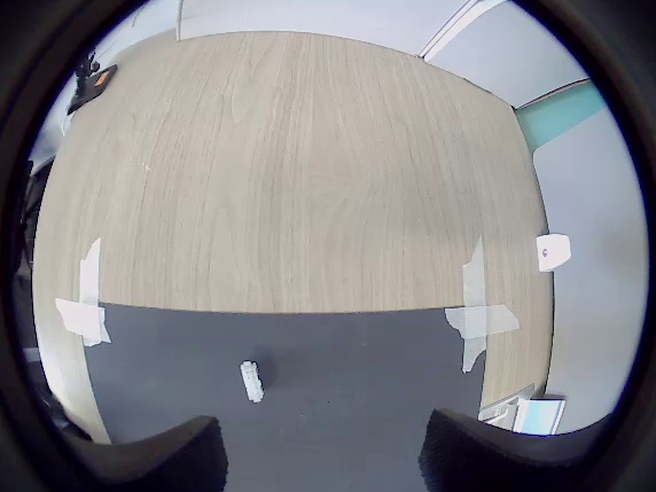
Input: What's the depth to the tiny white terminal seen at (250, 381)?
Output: 7.9 inches.
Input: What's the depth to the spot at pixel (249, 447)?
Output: 8.0 inches.
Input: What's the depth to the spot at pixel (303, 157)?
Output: 10.5 inches.
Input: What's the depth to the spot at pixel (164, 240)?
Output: 8.9 inches.
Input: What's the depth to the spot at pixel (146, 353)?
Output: 7.9 inches.
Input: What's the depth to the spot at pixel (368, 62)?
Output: 12.4 inches.
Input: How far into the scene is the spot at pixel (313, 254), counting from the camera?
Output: It's 9.9 inches away.
